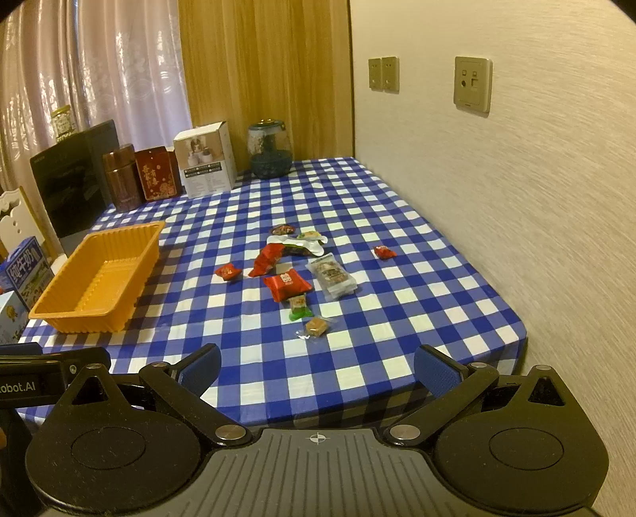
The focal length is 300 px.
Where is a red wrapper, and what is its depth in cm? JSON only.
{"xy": [226, 271], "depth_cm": 46.3}
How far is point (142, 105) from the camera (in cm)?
131.4
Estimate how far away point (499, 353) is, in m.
0.324
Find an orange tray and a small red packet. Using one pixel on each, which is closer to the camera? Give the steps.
Orange tray: pixel (94, 293), depth ≈ 46.6 cm
Small red packet: pixel (288, 284), depth ≈ 41.9 cm
Compare the depths: 41.9 < 46.6
Closer: small red packet
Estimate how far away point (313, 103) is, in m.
0.825
